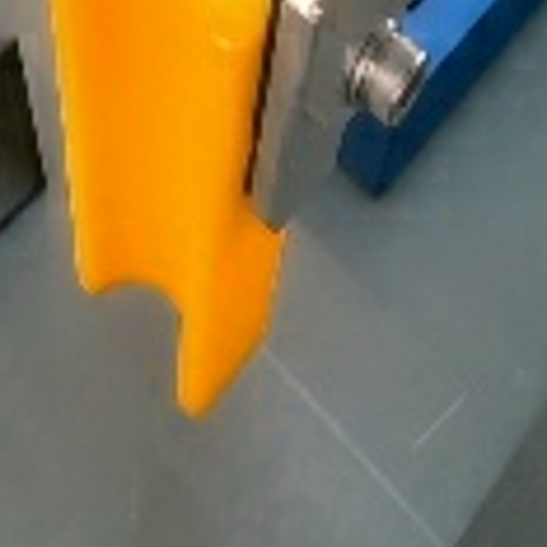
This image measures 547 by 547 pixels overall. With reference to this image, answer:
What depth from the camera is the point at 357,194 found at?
35.5 cm

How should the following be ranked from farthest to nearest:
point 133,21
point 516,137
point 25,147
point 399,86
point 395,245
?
point 516,137
point 395,245
point 25,147
point 133,21
point 399,86

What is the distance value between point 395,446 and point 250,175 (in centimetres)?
19.2

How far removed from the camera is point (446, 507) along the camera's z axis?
299 mm

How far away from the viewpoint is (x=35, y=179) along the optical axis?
0.328 meters

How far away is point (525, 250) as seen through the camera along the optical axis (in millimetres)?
351

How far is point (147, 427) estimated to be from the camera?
0.972 feet

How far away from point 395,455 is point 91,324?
131 millimetres

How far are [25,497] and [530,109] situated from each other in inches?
10.89

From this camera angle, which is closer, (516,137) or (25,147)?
(25,147)

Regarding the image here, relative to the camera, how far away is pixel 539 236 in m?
0.355

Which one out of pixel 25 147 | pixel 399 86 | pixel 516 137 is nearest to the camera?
pixel 399 86

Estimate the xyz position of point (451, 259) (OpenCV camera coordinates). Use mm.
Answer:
(77, -5, 345)

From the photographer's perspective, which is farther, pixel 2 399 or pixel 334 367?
pixel 334 367

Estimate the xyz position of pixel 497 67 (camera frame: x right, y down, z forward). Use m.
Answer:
(0.112, -0.079, 0.395)

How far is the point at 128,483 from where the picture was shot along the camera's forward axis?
0.939 feet

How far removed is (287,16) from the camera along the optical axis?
0.349ft

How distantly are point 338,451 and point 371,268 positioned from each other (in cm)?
6.7

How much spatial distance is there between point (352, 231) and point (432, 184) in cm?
4.4

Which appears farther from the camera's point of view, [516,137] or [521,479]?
[516,137]

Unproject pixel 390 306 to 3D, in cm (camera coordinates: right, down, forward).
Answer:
(4.9, 1.0, 33.2)

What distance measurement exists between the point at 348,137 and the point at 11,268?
0.526 feet

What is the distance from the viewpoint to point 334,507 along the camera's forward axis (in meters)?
0.293
